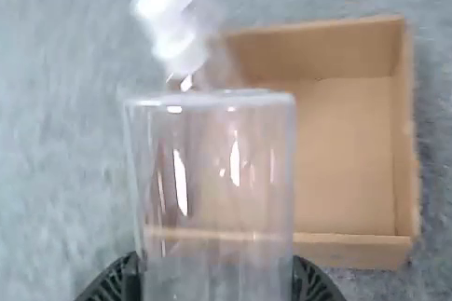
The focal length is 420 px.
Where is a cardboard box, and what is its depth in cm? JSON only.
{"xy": [347, 150], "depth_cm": 30.9}
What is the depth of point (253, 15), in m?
0.407
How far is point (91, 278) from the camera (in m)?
0.322
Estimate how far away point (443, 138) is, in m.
0.298
